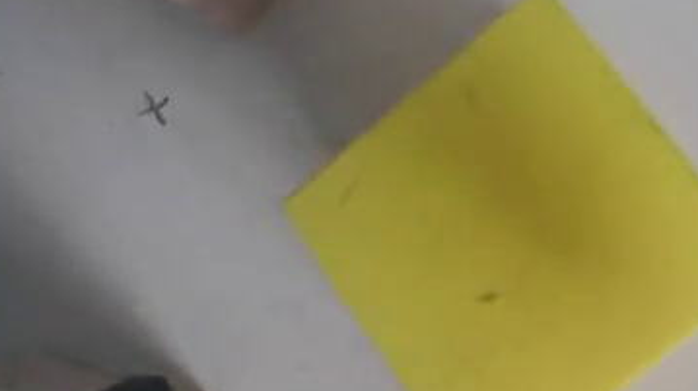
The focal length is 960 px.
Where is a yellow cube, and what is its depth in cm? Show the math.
Location: (523, 242)
Endpoints: (405, 97), (627, 380)
Apparent size = √((627 - 405)² + (380 - 97)²) = 360 px
True size ≈ 6.0 cm
Depth = focal length · true size / apparent size = 960 · 6.0 / 360 = 16.0 cm
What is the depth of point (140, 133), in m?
0.24
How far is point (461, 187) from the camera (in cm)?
16.3
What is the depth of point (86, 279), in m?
0.24
